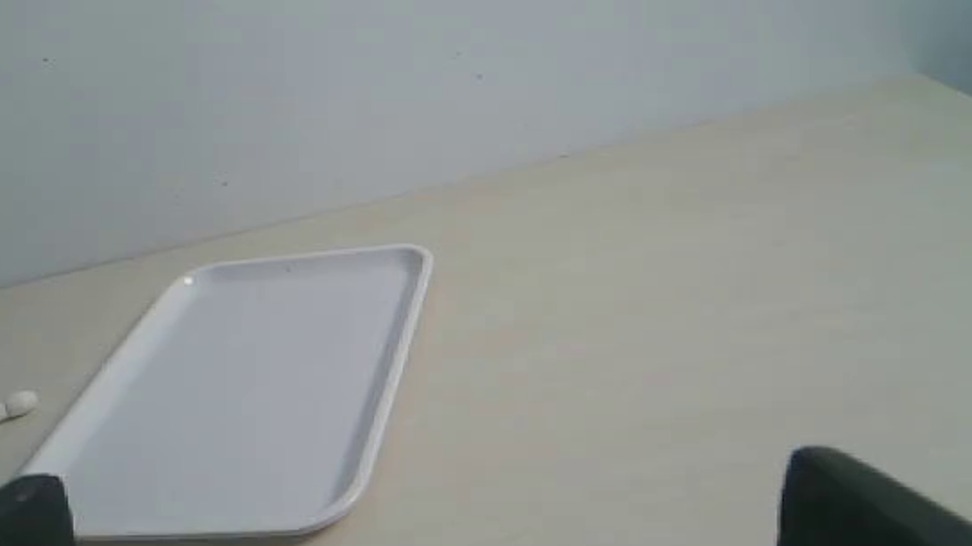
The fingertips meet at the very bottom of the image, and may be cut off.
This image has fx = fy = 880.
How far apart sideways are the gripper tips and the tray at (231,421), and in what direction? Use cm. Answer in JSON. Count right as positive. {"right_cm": -9.6}
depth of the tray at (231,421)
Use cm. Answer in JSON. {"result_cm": 48.7}
